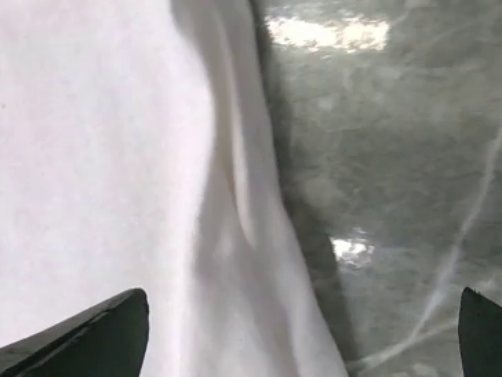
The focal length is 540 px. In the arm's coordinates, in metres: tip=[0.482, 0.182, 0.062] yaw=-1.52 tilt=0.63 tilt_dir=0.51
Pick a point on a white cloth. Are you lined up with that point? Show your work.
White cloth: pixel (71, 155)
Where the gripper would land, going straight down: (344, 251)
Offset right in the image ≈ -0.088 m
Offset up in the image ≈ 0.034 m
Image right, in the arm's axes = (cos(yaw), sin(yaw)) = (cos(-1.52), sin(-1.52)) = (0.051, -0.999)
Image up, in the arm's axes = (-sin(yaw), cos(yaw)) = (0.999, 0.051)
Move = offset right × image right + offset up × image up = -0.088 × (0.051, -0.999) + 0.034 × (0.999, 0.051) = (0.029, 0.090) m
Goal = tip + move = (0.482, 0.182) + (0.029, 0.090) = (0.511, 0.272) m
Length of the move = √(0.029² + 0.090²) = 0.095 m
Lined up (within 0.02 m)? 0.095 ≥ 0.02, so no
